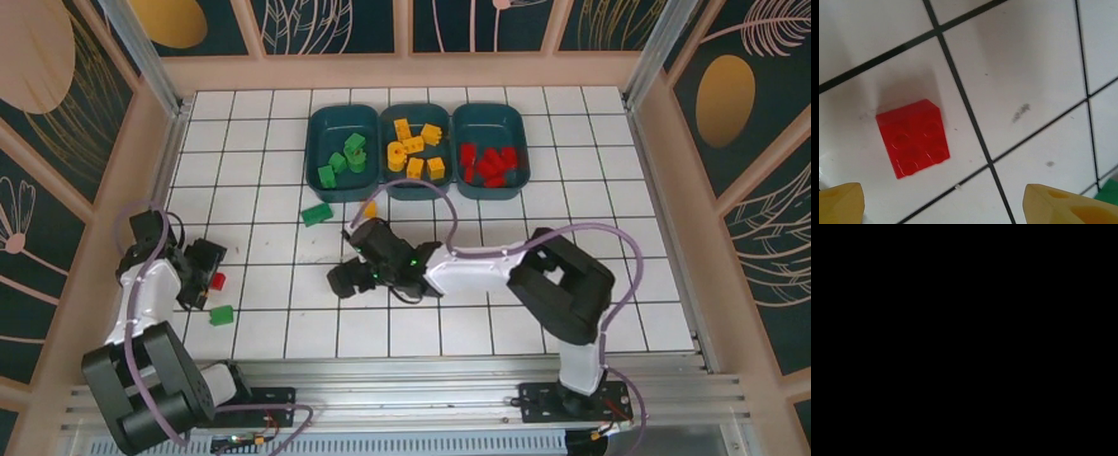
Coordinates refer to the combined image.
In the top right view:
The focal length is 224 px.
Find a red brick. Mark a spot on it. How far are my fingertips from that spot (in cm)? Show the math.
Where the fingertips would meet: pixel (943, 194), depth ≈ 9.4 cm
Red brick: pixel (913, 137), depth ≈ 11.2 cm
Ahead = object depth - fingertip depth = 11.2 - 9.4 = 1.8 cm
Right of the fingertips ≈ -1.5 cm
Down from the fingertips ≈ -2.2 cm
Distance = sqrt(ahead^2 + right^2 + down^2) = sqrt(1.8^2 + (-1.5)^2 + (-2.2)^2) = 3.2 cm
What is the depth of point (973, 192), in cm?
16.5
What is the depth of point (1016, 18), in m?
0.136
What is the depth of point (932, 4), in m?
0.116
